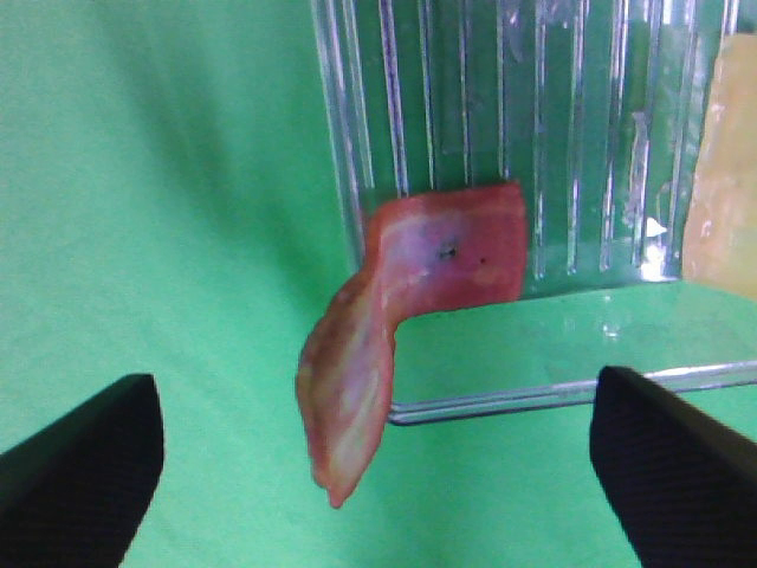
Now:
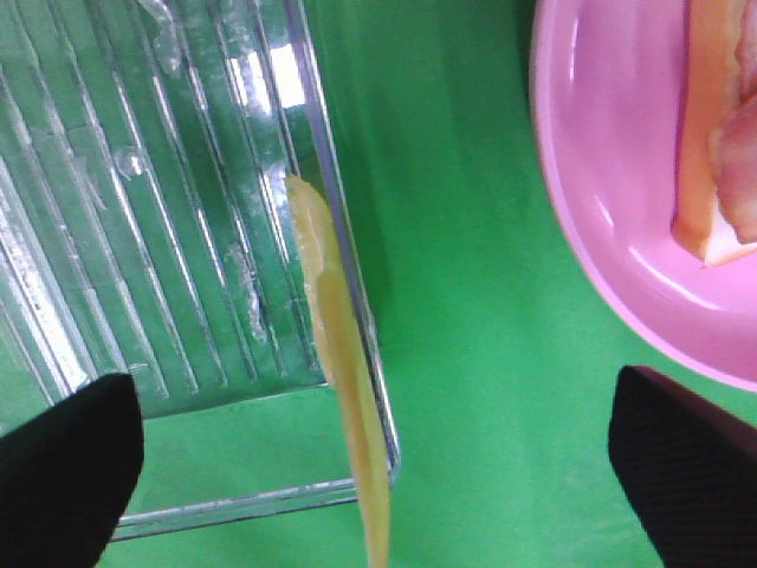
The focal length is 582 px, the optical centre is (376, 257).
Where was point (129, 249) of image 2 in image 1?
[526, 109]
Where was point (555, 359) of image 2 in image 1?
out of view
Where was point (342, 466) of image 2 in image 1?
hidden
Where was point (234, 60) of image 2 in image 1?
out of view
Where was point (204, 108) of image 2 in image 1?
out of view
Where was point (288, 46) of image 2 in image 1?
out of view
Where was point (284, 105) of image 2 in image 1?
out of view
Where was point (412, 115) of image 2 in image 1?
out of view
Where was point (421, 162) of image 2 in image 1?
out of view
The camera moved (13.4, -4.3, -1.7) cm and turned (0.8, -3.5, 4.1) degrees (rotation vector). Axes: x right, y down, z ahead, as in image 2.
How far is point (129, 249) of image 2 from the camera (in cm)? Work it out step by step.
Same point in image 1: (526, 109)
Lens distortion: small
Without the rotation = (526, 109) rotated by (-0.8, 3.5, -4.1) degrees = (553, 103)
Shift in x = 553 - 129 = 424 px
Pixels from centre = 553 - 376 = 177 px
Depth = (focal length × move right - pixels from centre × move ahead) / shift = (582 × 13.4 - 177 × (-1.7)) / 424 = (7798.8 - (-300.9)) / 424 = 8099.7 / 424 = 19.1 cm
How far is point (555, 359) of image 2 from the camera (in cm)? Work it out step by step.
Same point in image 1: out of view, so can't triangulate
Depth by eye ≈ 21.4 cm
